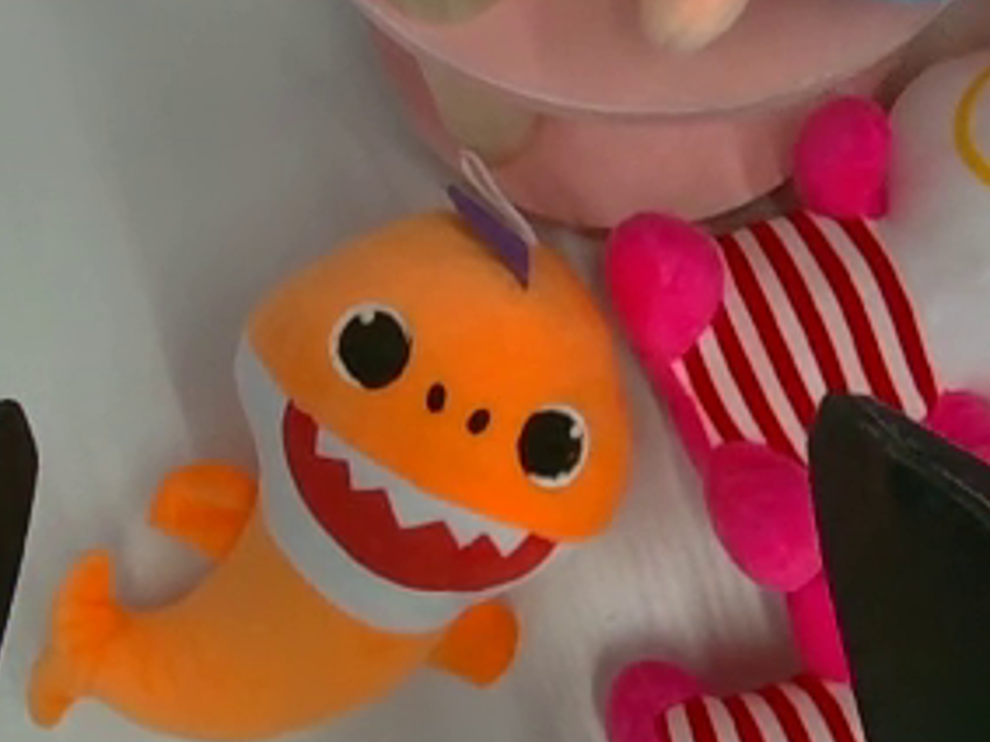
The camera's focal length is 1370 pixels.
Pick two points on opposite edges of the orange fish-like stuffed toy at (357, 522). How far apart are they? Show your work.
True size ~ 18.9 cm
Edges: (203, 740), (550, 252)
Size in the image = sqrt((550 - 203)**2 + (740 - 252)**2) = 599 px
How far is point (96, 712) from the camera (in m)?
0.473
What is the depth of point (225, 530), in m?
0.437
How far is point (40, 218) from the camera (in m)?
0.497
